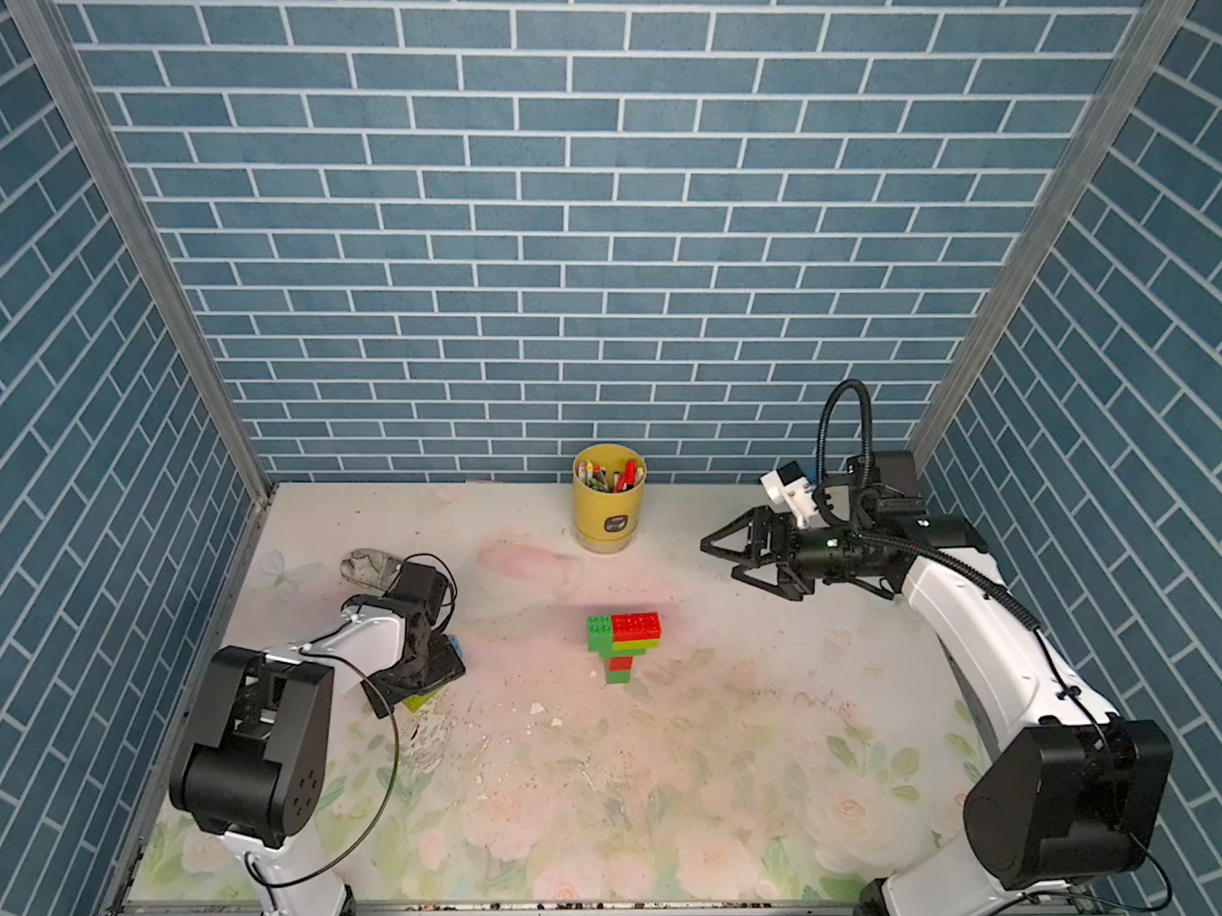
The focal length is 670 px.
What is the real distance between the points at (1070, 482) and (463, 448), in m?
0.903
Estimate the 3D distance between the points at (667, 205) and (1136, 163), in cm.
53.2
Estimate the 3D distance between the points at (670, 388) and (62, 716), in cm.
94.2
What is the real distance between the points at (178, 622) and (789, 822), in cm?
91.3
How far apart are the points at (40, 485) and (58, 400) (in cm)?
10.2
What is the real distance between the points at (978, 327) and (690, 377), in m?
0.426
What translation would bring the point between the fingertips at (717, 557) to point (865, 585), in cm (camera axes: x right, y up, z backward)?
12.0, -2.6, 12.5
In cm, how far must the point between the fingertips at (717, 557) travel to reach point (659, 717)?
27.4
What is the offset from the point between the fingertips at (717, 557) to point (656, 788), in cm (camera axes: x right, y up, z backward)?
-6.3, -30.7, -7.6
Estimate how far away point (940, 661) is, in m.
1.017
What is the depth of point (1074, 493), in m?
0.856
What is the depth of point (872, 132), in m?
0.819
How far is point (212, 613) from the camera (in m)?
1.116
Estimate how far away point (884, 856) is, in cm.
83.7
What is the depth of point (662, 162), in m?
0.839
